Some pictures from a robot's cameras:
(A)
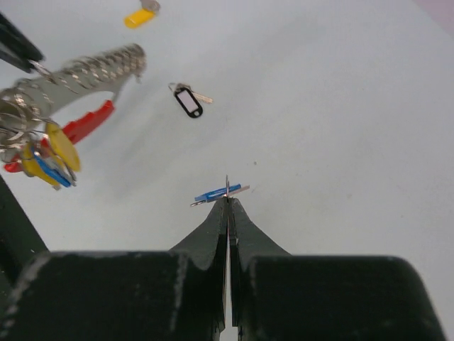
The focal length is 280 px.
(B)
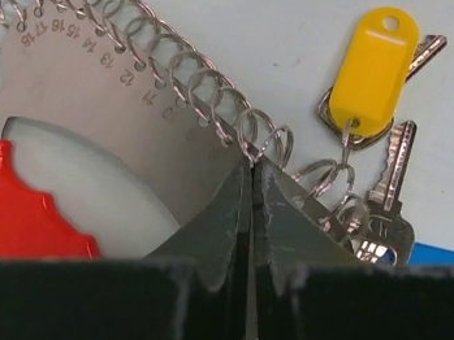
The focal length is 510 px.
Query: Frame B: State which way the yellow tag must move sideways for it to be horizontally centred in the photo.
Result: Left
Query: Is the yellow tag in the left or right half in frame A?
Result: Left
